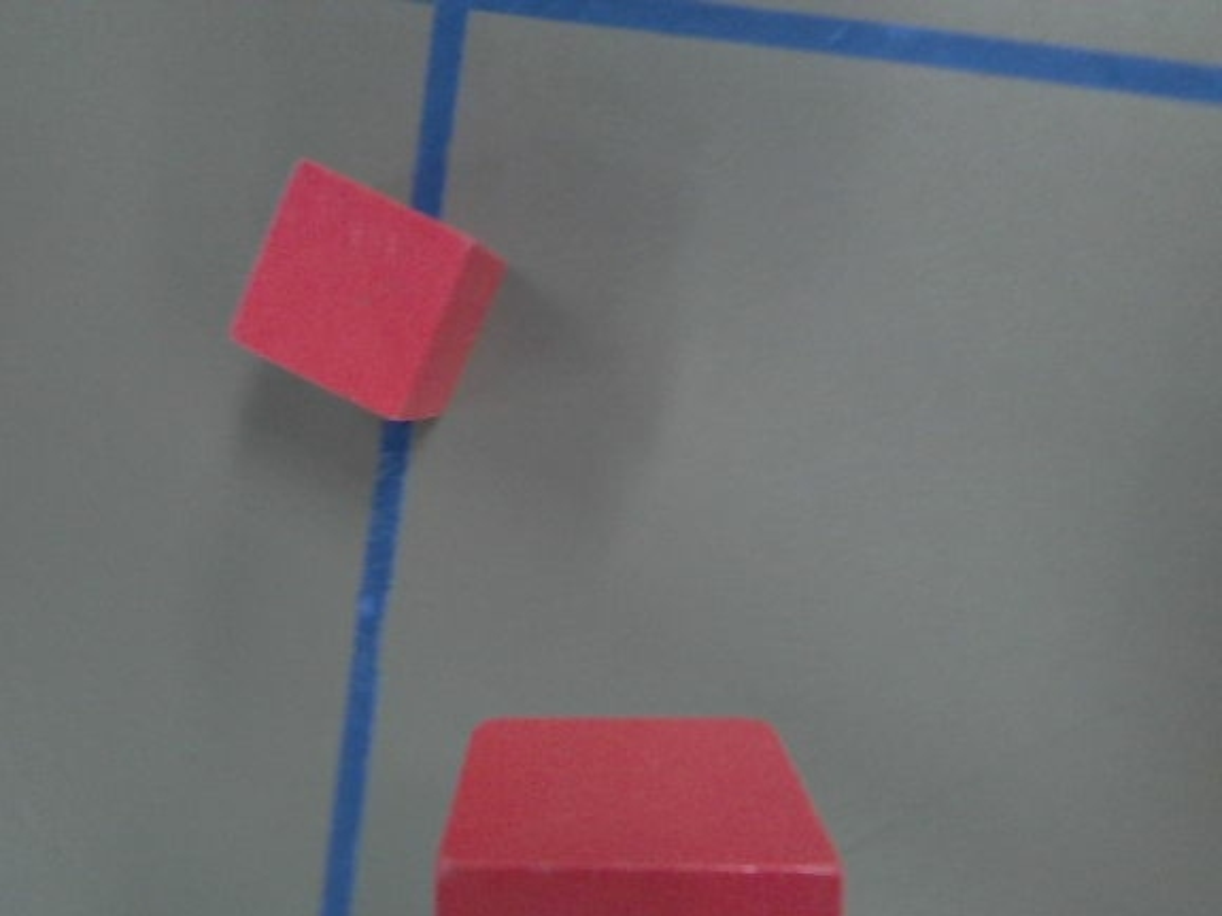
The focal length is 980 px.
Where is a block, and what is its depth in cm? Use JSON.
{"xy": [368, 296], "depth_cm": 24.8}
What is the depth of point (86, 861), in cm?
33.6
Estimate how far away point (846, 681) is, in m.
0.297
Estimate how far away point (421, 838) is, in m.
0.320
